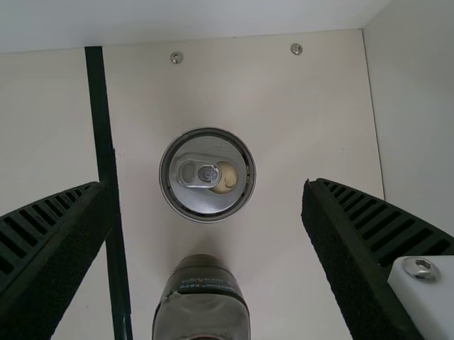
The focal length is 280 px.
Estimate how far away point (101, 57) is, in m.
0.303
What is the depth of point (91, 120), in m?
0.300
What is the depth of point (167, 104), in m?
0.308
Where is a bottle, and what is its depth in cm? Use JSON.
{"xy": [202, 315], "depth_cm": 16.6}
